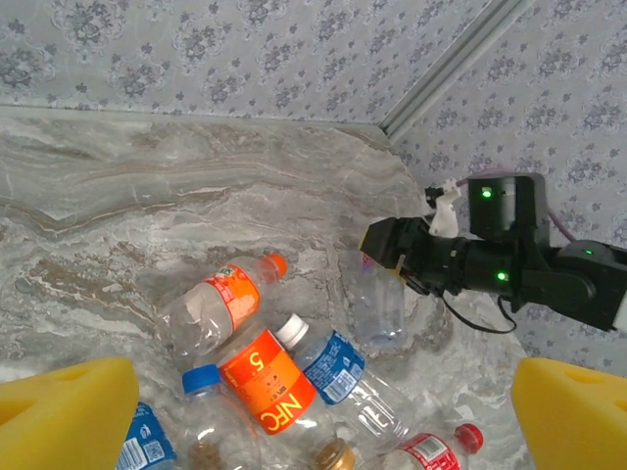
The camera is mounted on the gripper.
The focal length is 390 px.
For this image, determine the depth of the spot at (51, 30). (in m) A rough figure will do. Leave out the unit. 0.36
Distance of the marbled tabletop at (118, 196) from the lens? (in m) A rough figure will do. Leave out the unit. 0.40
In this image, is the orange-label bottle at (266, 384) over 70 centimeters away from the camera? No.
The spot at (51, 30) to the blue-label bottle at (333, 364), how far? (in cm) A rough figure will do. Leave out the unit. 42
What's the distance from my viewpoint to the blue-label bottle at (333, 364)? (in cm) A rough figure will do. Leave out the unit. 37
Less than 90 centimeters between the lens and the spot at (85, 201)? Yes.
